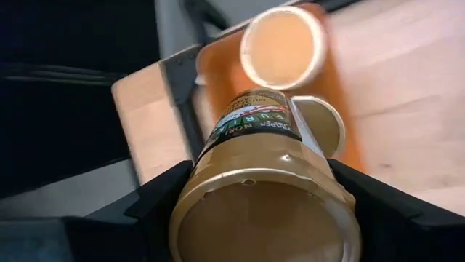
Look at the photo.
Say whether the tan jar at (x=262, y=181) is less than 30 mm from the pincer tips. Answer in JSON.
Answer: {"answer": false}
